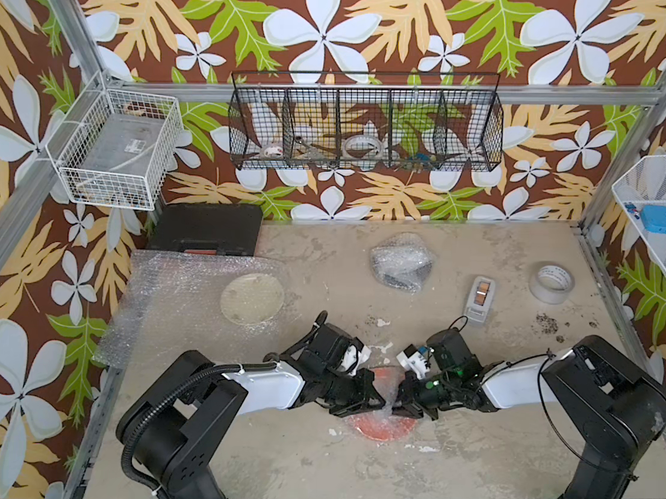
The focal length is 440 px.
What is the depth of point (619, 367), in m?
0.528
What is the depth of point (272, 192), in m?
1.193
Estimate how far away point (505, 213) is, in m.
1.259
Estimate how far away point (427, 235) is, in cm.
120.1
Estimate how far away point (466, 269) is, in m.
1.128
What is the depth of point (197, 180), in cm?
114.4
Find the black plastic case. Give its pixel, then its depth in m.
(218, 228), 1.210 m
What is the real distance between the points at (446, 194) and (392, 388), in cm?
58.0
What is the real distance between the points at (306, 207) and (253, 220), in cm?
14.8
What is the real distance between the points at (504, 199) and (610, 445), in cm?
83.3
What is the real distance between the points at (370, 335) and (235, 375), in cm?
50.6
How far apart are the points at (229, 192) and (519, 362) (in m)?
0.866
